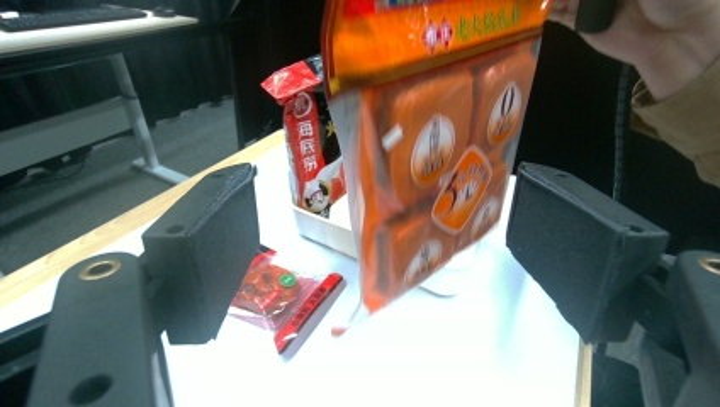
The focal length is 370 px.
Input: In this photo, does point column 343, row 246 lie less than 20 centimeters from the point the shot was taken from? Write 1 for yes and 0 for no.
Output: 0
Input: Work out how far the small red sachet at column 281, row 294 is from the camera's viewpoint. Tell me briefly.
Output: Somewhere near 35.9 centimeters.
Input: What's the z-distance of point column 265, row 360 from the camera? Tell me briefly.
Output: Depth: 32.3 centimeters.
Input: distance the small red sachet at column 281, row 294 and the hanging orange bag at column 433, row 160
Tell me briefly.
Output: Close to 22.3 centimeters.
